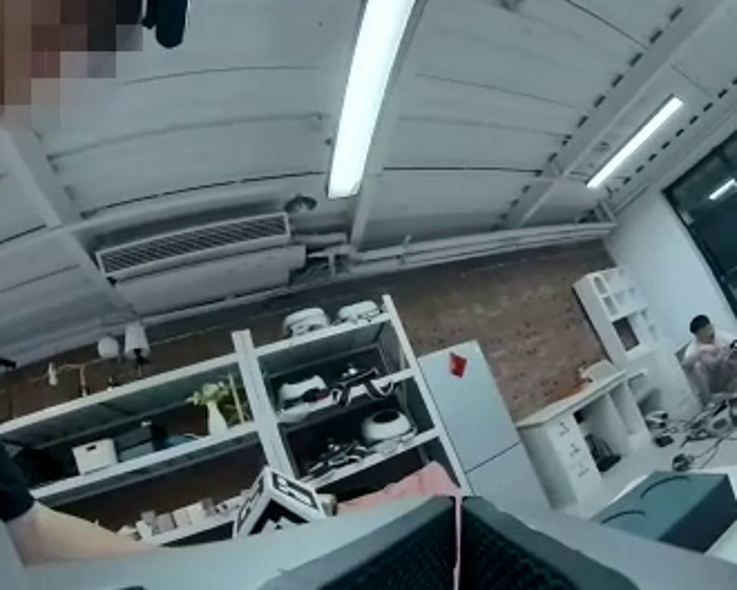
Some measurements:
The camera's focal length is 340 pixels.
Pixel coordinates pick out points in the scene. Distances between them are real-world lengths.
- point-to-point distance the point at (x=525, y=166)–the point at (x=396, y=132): 1.55 metres
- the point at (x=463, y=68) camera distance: 1.94 metres
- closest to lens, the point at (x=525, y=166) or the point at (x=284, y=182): the point at (x=284, y=182)
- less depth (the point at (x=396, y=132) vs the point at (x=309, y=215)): the point at (x=396, y=132)
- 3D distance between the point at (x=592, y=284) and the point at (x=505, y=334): 1.38 metres
